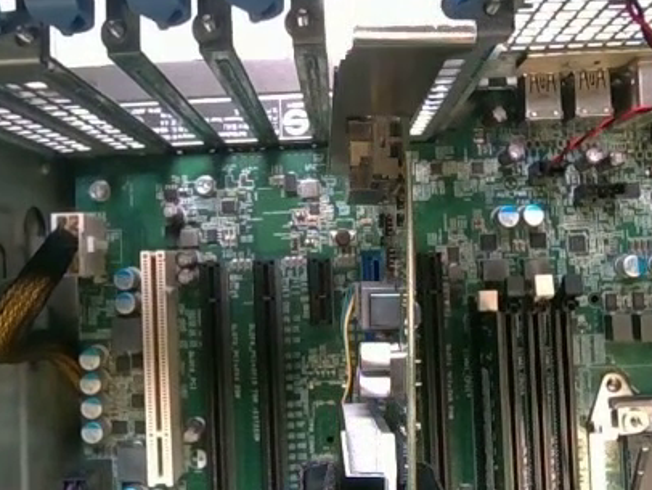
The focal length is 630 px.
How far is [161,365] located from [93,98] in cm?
10.2

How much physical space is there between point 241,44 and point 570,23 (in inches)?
4.01

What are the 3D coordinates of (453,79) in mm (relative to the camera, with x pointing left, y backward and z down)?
(-33, -166, -43)

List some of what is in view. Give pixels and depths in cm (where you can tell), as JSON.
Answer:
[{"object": "motherboard", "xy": [561, 224], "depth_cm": 24.2}, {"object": "gpu", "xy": [379, 334]}]

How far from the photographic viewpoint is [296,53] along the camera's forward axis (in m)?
0.144

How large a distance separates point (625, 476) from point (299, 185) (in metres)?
0.165

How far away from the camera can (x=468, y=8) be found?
0.439ft

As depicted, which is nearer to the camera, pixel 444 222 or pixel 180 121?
pixel 180 121

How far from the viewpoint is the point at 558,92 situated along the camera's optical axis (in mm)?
228

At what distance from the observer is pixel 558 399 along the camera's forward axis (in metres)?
0.236

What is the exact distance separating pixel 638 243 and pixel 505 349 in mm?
66

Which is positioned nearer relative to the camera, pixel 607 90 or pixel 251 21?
pixel 251 21

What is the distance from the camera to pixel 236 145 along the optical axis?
243 mm

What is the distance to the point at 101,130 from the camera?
0.679ft

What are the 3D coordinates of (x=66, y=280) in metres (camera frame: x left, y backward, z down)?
(0.099, -0.240, 0.014)

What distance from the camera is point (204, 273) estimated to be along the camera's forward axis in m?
0.235

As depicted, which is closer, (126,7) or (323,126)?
(126,7)

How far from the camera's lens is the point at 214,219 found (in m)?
0.246
